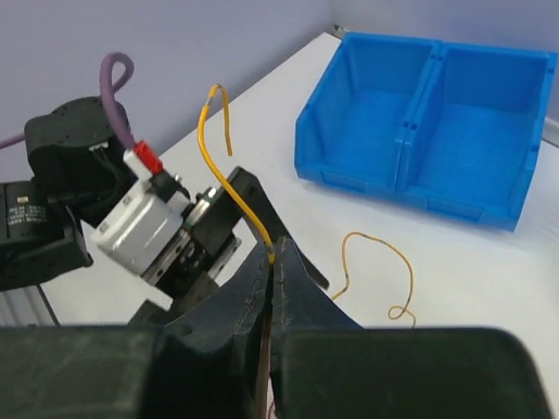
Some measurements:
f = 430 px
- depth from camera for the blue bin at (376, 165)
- around 65 centimeters
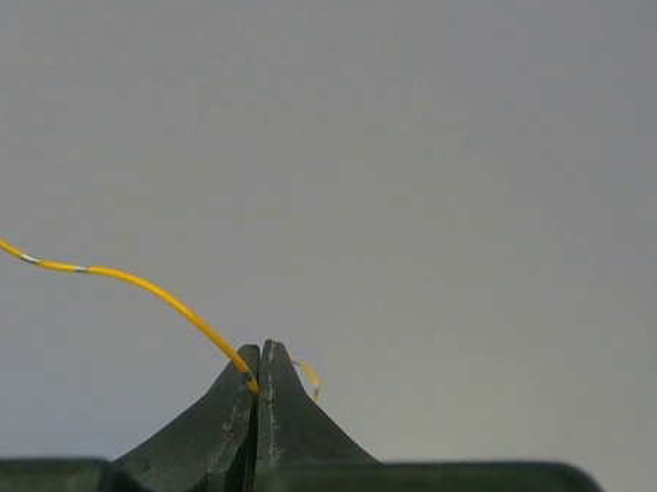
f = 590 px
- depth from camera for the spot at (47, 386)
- around 57 centimeters
